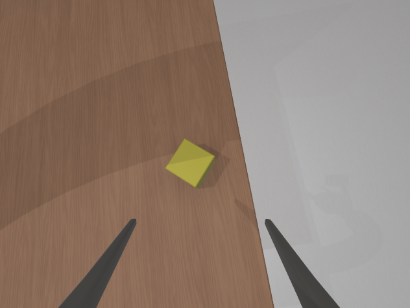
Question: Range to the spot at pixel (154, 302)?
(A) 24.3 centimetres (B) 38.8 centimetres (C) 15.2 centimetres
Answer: (A) 24.3 centimetres

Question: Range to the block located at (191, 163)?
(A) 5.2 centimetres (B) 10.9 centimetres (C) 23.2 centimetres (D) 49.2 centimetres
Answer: (C) 23.2 centimetres

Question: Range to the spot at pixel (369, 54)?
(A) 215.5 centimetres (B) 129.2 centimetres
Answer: (B) 129.2 centimetres

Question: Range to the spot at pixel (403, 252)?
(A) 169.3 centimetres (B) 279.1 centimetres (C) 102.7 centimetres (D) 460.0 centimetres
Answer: (C) 102.7 centimetres

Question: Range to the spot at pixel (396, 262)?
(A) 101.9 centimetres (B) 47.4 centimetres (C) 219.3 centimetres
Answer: (A) 101.9 centimetres

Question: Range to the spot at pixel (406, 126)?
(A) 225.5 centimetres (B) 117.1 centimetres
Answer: (B) 117.1 centimetres

